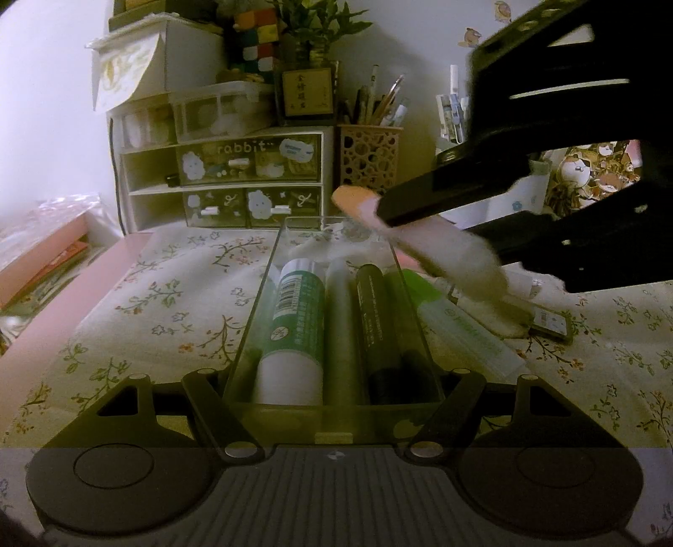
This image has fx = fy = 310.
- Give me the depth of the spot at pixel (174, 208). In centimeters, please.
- 34.7 cm.
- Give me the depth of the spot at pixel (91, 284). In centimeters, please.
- 22.6 cm.
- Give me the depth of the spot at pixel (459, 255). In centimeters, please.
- 10.2 cm.
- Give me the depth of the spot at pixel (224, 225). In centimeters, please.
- 30.8 cm.
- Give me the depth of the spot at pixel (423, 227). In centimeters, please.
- 11.2 cm.
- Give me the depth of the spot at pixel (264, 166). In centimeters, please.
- 27.3 cm.
